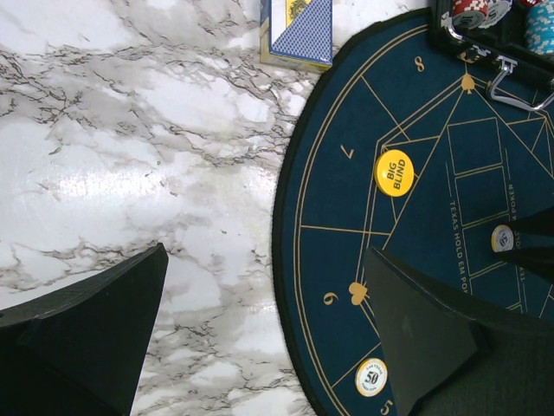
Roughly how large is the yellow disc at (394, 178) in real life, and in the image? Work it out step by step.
Actual size ≈ 4.9 cm
Endpoints: (394, 150), (394, 196)
Size in pixels = 196 - 150 = 46 px
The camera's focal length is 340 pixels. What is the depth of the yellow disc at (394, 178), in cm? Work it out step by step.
Distance from the camera = focal length · actual size / size in pixels = 340 · 4.9 / 46 = 36.2 cm
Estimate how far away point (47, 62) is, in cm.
25.1
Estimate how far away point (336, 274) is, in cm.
34.3
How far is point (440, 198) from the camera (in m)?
0.397
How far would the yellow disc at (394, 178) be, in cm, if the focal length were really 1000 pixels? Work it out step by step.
Distance from the camera = focal length · actual size / size in pixels = 1000 · 4.9 / 46 = 106.5 cm
